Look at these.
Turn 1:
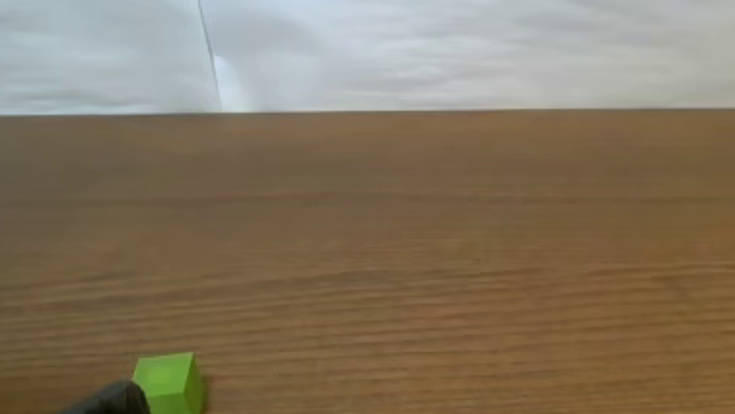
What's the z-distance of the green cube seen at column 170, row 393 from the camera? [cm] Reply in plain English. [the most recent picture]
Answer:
About 30.8cm.
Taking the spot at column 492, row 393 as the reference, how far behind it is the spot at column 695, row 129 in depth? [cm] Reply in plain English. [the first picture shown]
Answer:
Just about 23.5cm.
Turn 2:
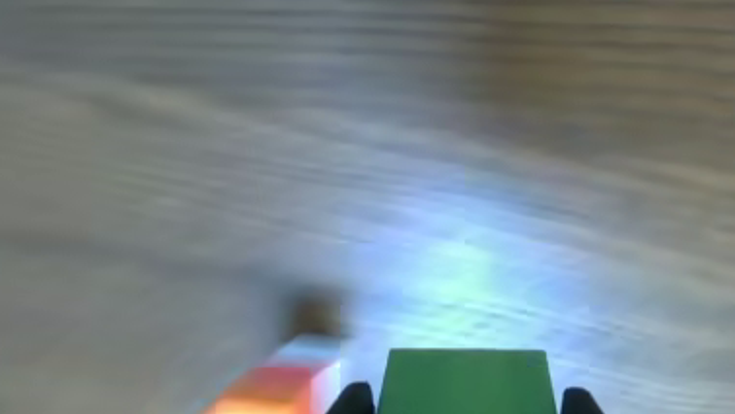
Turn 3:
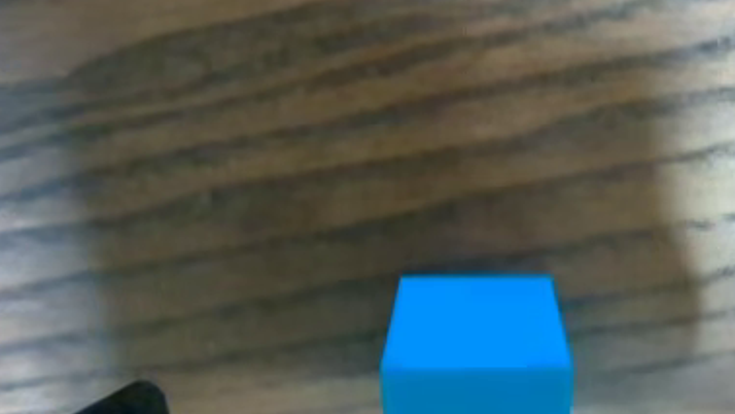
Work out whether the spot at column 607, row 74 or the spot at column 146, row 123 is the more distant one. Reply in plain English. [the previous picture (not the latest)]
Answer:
the spot at column 146, row 123
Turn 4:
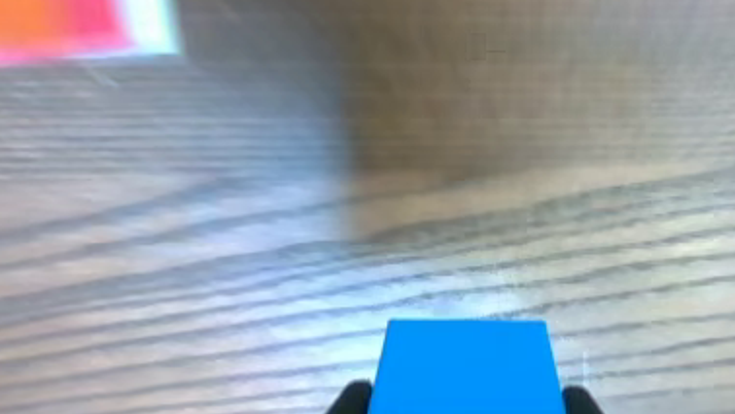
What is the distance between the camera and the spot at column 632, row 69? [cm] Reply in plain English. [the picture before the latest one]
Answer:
Close to 9.1cm.
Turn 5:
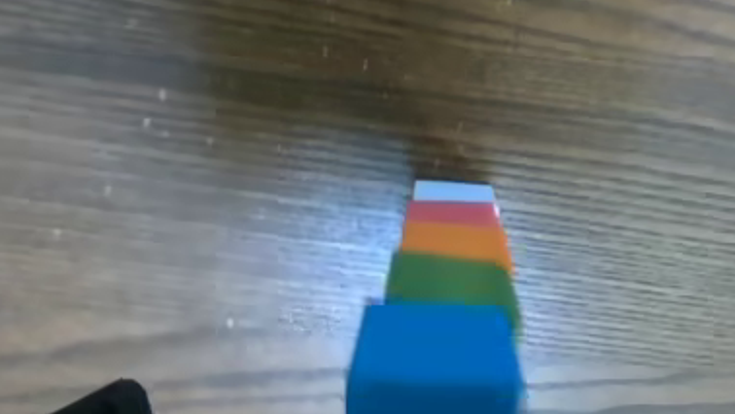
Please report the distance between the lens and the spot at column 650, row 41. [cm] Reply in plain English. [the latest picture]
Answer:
19.4cm.
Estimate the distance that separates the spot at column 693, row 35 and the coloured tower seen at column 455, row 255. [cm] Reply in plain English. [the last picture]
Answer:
I get 11.9cm.
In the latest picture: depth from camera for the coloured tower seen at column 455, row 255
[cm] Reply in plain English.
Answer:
Depth: 14.0cm.
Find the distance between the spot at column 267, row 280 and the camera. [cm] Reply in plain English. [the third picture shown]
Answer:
Maybe 11.2cm.
